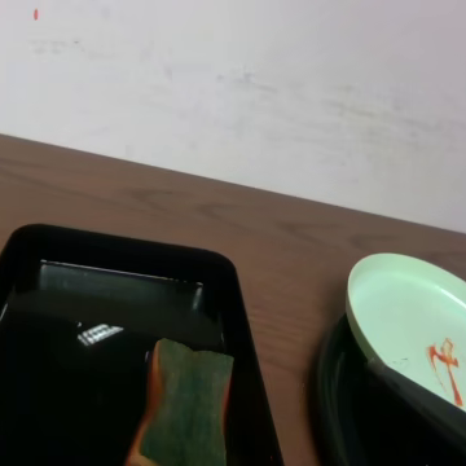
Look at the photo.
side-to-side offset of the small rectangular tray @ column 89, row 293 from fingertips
2.8 in to the left
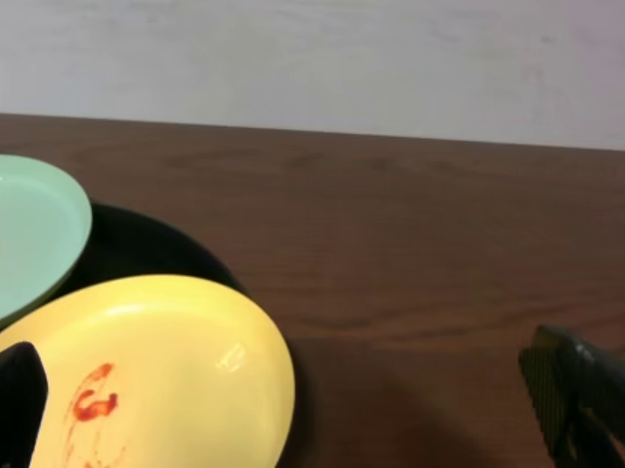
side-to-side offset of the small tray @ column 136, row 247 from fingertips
4.3 in to the left
